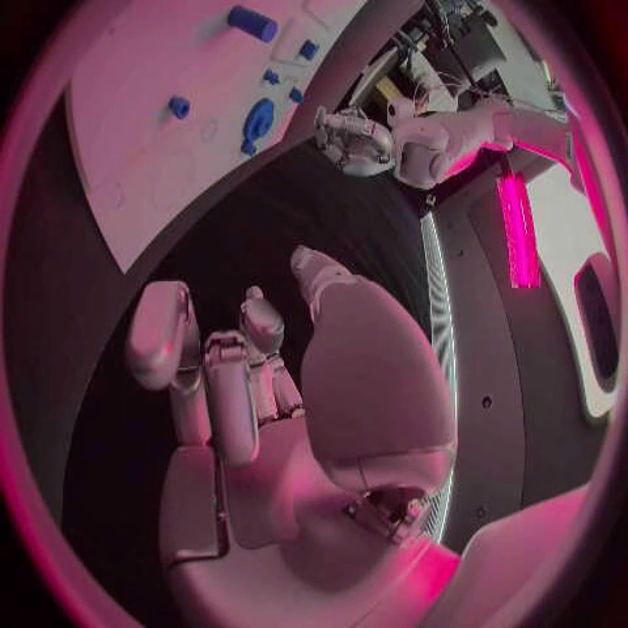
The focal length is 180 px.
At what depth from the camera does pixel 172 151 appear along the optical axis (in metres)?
0.114

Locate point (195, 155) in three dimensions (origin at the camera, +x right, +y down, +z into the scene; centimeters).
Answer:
(-13.0, -14.7, 14.8)

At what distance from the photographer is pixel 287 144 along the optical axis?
413mm

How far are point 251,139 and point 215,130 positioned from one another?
0.263 ft

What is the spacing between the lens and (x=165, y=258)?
220 millimetres

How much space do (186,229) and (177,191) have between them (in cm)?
10.0

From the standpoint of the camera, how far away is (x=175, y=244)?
0.233 m

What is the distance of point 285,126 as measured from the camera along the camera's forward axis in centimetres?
30.2

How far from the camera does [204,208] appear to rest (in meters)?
0.270

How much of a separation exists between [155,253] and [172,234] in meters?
0.037

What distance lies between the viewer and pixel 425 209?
2447 millimetres

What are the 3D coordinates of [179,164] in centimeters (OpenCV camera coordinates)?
(-13.9, -12.9, 13.5)

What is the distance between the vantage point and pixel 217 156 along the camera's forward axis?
0.618 feet

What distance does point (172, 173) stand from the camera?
13.3cm

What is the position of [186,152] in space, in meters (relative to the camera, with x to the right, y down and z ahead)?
(-0.131, -0.139, 0.133)
